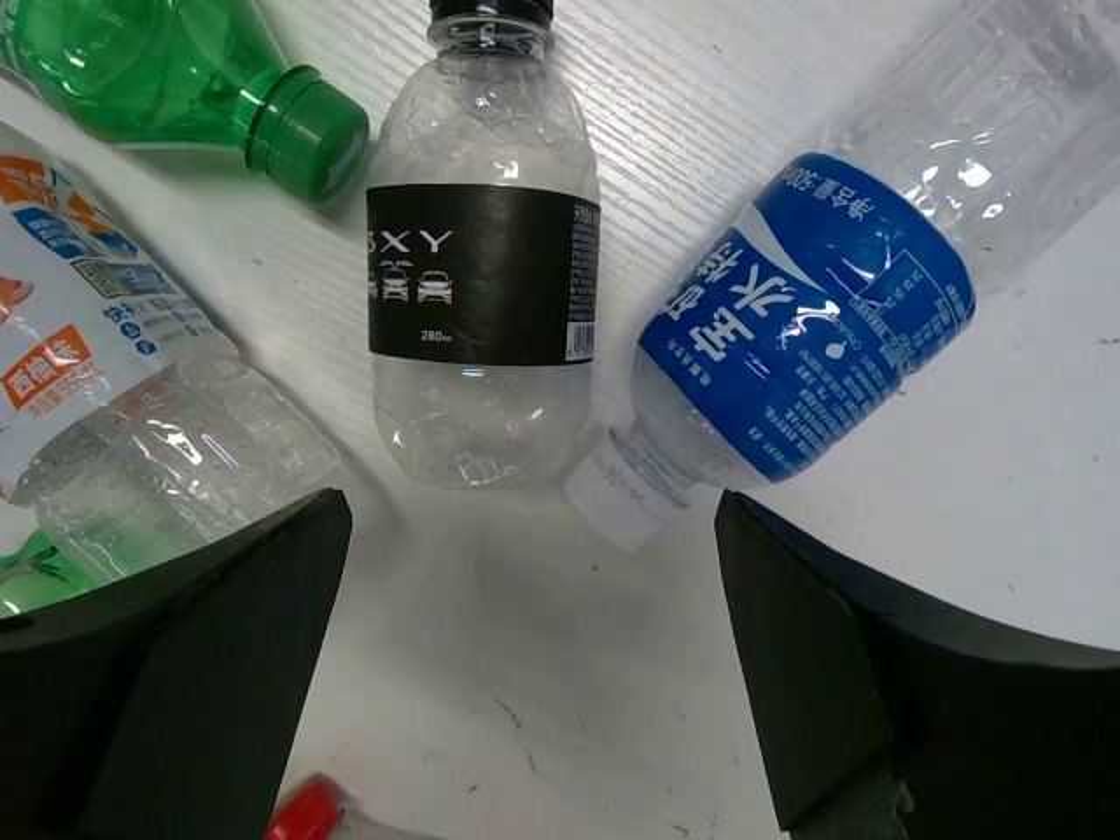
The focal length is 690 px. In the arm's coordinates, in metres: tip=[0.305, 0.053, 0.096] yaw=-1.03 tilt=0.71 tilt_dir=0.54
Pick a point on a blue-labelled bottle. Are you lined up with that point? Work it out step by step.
Blue-labelled bottle: pixel (823, 315)
Going straight down, the gripper lands at: (538, 466)
Error right in the picture ≈ 0.069 m
Error up in the picture ≈ 0.041 m
Picture right, in the arm's axes = (cos(yaw), sin(yaw)) = (cos(-1.03), sin(-1.03)) = (0.515, -0.857)
Picture up, in the arm's axes = (-sin(yaw), cos(yaw)) = (0.857, 0.515)
Move = error right × picture right + error up × picture up = 0.069 × (0.515, -0.857) + 0.041 × (0.857, 0.515) = (0.071, -0.038) m
Goal = tip + move = (0.305, 0.053) + (0.071, -0.038) = (0.376, 0.015) m
Distance to move = √(0.071² + (-0.038)²) = 0.081 m
Lined up (within 0.02 m)? 0.081 ≥ 0.02, so no
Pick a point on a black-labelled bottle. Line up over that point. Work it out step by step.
Black-labelled bottle: pixel (482, 280)
Going straight down, the gripper lands at: (538, 466)
Error right in the picture ≈ -0.013 m
Error up in the picture ≈ 0.049 m
Picture right, in the arm's axes = (cos(yaw), sin(yaw)) = (cos(-1.03), sin(-1.03)) = (0.515, -0.857)
Picture up, in the arm's axes = (-sin(yaw), cos(yaw)) = (0.857, 0.515)
Move = error right × picture right + error up × picture up = -0.013 × (0.515, -0.857) + 0.049 × (0.857, 0.515) = (0.035, 0.036) m
Goal = tip + move = (0.305, 0.053) + (0.035, 0.036) = (0.340, 0.089) m
Distance to move = √(0.035² + 0.036²) = 0.050 m
Lined up already (within 0.02 m)? 0.050 ≥ 0.02, so no
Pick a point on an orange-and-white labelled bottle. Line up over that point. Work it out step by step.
Orange-and-white labelled bottle: pixel (105, 403)
Going straight down, the gripper lands at: (538, 466)
Error right in the picture ≈ -0.108 m
Error up in the picture ≈ 0.019 m
Picture right, in the arm's axes = (cos(yaw), sin(yaw)) = (cos(-1.03), sin(-1.03)) = (0.515, -0.857)
Picture up, in the arm's axes = (-sin(yaw), cos(yaw)) = (0.857, 0.515)
Move = error right × picture right + error up × picture up = -0.108 × (0.515, -0.857) + 0.019 × (0.857, 0.515) = (-0.039, 0.102) m
Goal = tip + move = (0.305, 0.053) + (-0.039, 0.102) = (0.266, 0.155) m
Distance to move = √((-0.039)² + 0.102²) = 0.109 m
Lined up already (within 0.02 m)? 0.109 ≥ 0.02, so no
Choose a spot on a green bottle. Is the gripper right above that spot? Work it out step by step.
Green bottle: pixel (193, 90)
Going straight down, the gripper lands at: (538, 466)
Error right in the picture ≈ -0.087 m
Error up in the picture ≈ 0.096 m
Picture right, in the arm's axes = (cos(yaw), sin(yaw)) = (cos(-1.03), sin(-1.03)) = (0.515, -0.857)
Picture up, in the arm's axes = (-sin(yaw), cos(yaw)) = (0.857, 0.515)
Move = error right × picture right + error up × picture up = -0.087 × (0.515, -0.857) + 0.096 × (0.857, 0.515) = (0.037, 0.124) m
Goal = tip + move = (0.305, 0.053) + (0.037, 0.124) = (0.342, 0.177) m
Distance to move = √(0.037² + 0.124²) = 0.129 m
Lined up (within 0.02 m)? 0.129 ≥ 0.02, so no
